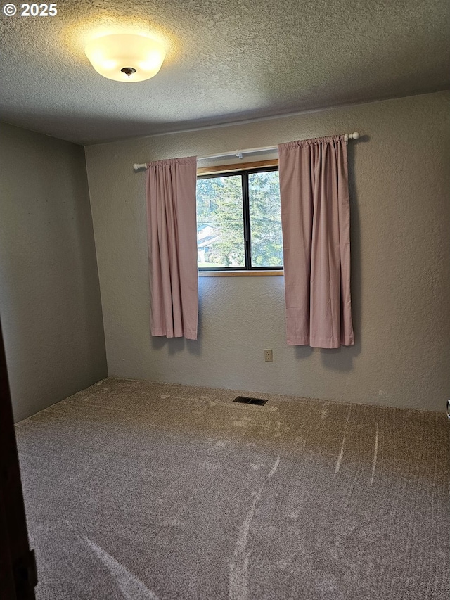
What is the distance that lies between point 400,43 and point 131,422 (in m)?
2.90

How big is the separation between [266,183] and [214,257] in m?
0.78

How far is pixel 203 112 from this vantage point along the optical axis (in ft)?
9.56

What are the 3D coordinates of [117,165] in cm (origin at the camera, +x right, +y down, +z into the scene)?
(-100, -125, 361)

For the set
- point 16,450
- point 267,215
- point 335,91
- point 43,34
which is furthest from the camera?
point 267,215

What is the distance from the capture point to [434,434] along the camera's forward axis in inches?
101

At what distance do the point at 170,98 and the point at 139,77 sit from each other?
0.62 metres

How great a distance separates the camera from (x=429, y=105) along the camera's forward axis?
105 inches

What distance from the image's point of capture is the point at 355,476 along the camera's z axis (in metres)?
2.16

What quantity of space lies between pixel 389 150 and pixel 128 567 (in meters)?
2.94

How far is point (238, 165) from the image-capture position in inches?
127

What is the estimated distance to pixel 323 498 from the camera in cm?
199

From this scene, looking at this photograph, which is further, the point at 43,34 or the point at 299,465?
the point at 299,465

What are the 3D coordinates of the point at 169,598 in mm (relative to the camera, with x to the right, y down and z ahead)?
(-209, 1118, 1454)

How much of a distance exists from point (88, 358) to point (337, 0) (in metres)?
3.33

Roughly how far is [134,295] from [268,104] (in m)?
2.05

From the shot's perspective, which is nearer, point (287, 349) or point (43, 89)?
point (43, 89)

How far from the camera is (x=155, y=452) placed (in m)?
2.49

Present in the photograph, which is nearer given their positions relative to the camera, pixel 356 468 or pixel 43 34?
pixel 43 34

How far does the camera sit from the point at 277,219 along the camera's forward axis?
3.22 m

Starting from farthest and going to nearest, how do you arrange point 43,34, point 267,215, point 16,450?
point 267,215
point 43,34
point 16,450

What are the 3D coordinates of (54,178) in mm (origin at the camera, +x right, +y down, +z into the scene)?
(-1484, -1059, 3385)

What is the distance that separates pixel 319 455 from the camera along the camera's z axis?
7.84 ft
